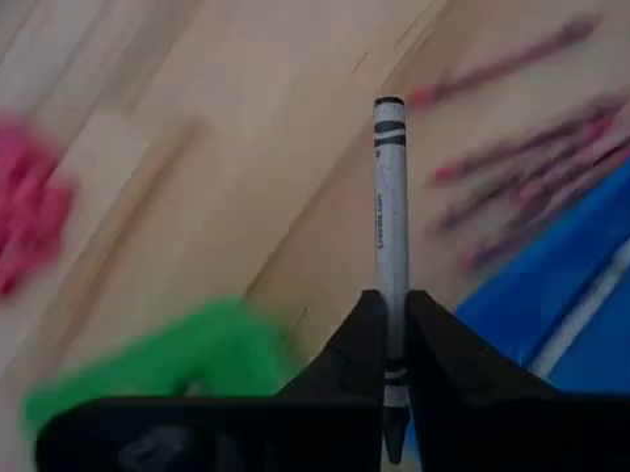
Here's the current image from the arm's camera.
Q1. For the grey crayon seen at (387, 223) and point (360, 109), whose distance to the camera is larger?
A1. Point (360, 109)

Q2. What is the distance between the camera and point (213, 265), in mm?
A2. About 232mm

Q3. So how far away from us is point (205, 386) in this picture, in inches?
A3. About 8.9in

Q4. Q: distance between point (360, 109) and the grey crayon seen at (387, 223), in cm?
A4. About 12.5cm

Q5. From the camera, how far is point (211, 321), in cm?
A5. About 18.3cm

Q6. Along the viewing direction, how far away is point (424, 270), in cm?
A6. About 20.2cm

